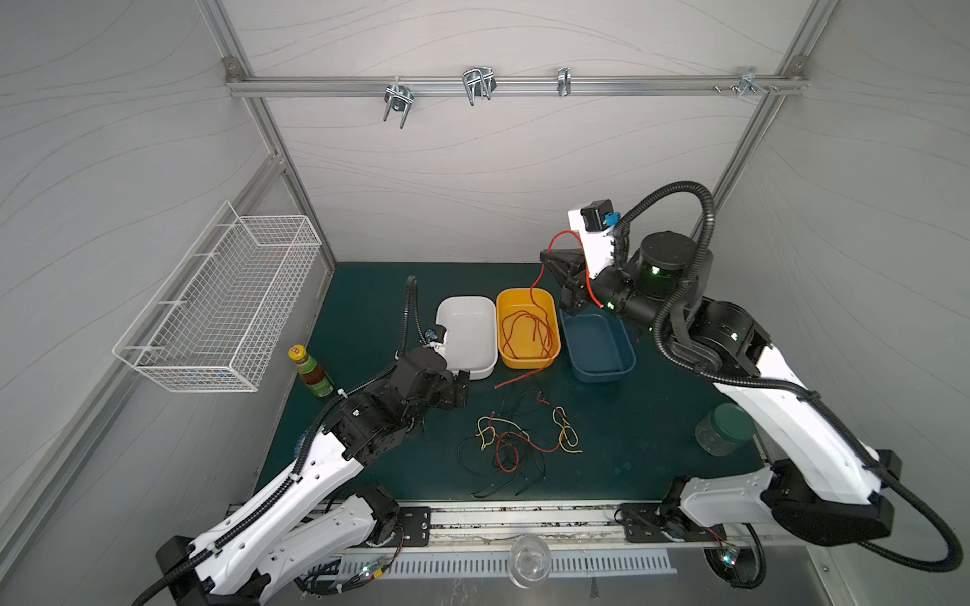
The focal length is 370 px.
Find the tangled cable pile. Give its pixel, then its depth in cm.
(511, 443), 85.0 cm
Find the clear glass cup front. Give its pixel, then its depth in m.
(529, 557), 0.648 m
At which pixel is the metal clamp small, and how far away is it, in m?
(565, 86), 0.795 m
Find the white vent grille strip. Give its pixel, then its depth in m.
(391, 564), 0.704 m
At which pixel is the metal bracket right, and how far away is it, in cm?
(747, 80), 78.3 cm
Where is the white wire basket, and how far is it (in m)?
(217, 322), 0.690 m
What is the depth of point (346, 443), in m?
0.466
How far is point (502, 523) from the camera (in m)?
0.763
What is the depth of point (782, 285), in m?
0.851
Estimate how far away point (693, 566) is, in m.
0.713
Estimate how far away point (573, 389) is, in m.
0.962
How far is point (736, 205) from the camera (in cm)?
102.4
